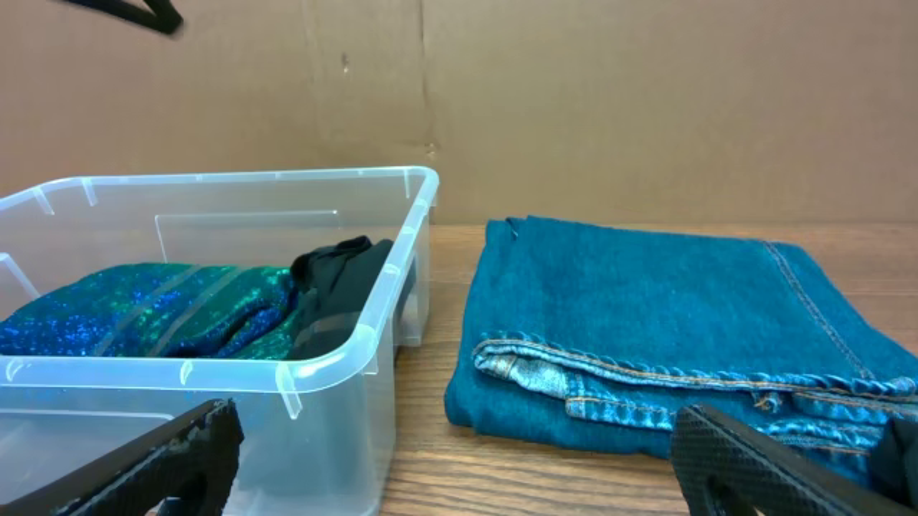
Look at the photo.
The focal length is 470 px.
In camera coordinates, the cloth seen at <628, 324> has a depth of 33.9 cm.
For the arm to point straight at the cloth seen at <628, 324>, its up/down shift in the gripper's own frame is 11.5 cm down.
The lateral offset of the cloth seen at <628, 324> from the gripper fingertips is 12.6 cm to the right.
